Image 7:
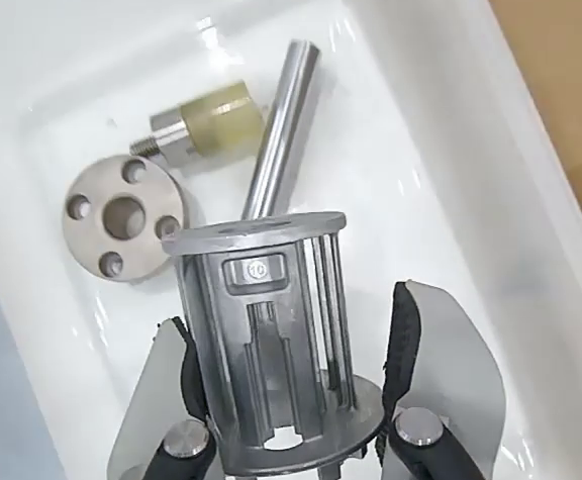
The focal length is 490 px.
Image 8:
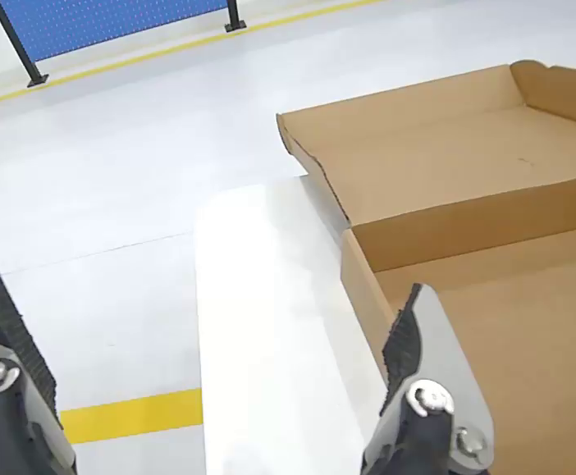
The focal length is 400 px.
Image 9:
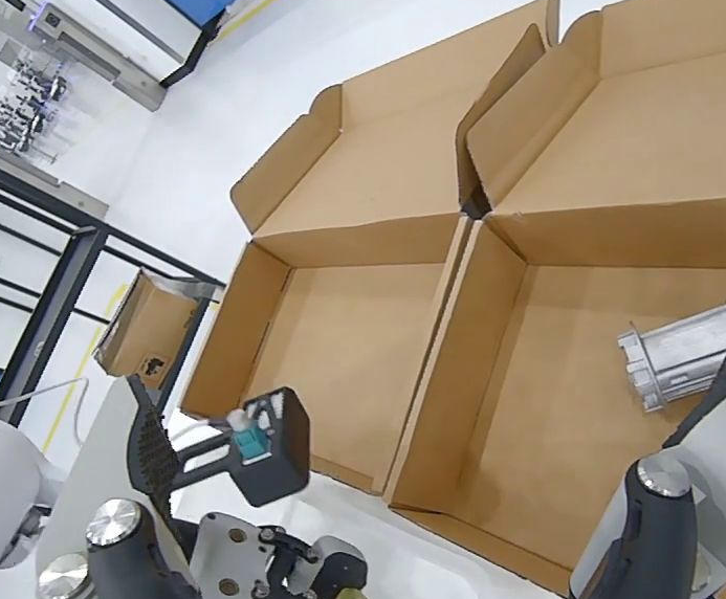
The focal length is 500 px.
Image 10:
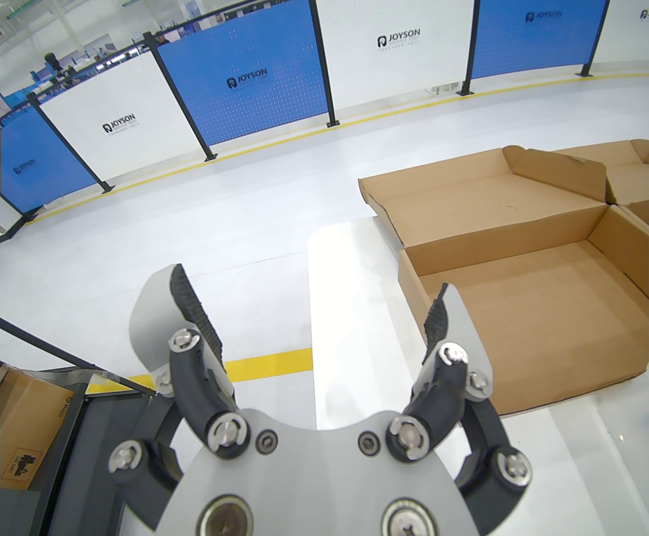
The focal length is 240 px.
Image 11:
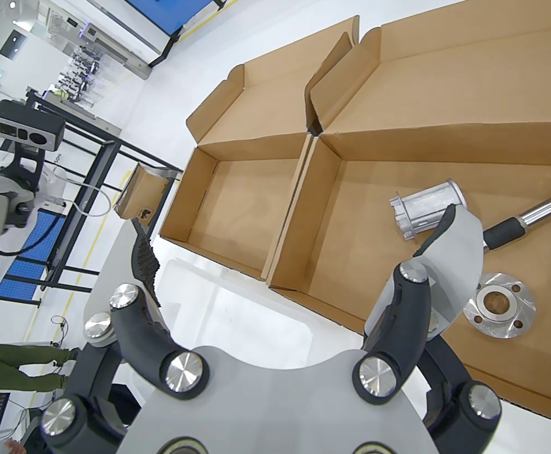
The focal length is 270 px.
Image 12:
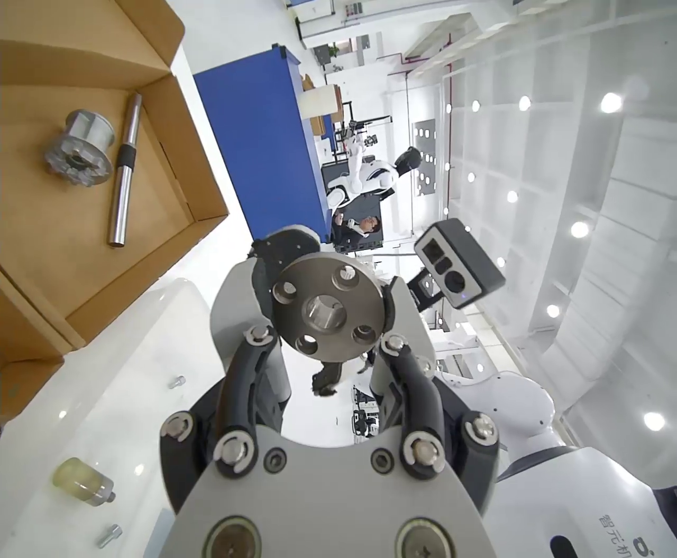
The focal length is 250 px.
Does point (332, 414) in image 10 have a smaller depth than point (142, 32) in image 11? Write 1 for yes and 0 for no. 1
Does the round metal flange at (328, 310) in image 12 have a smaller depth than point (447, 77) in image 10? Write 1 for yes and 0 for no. 1
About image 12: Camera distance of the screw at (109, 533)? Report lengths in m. 0.217 metres
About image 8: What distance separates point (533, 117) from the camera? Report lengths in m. 0.521 metres
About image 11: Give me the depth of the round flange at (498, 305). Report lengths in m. 0.215 metres
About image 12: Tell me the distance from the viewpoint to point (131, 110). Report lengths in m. 0.316 metres
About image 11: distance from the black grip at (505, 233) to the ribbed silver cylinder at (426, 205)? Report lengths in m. 0.073 metres
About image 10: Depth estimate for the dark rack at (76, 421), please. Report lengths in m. 0.703 metres
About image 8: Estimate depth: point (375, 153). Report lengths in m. 0.486 metres
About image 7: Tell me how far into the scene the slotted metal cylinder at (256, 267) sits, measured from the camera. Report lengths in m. 0.104 metres
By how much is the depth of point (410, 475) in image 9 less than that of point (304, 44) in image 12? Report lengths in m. 5.176 metres
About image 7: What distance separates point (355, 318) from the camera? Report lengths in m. 0.224 metres
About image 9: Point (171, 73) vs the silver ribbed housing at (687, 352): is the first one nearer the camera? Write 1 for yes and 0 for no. 0
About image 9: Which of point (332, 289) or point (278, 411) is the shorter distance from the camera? point (278, 411)
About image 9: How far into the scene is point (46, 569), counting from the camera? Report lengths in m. 0.082 metres
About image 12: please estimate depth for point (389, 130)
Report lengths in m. 6.714 metres
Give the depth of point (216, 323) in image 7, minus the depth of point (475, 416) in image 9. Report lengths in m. -0.253 metres
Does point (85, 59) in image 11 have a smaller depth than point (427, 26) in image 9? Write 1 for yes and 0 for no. 0
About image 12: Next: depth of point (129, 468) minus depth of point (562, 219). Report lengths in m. -3.814 metres
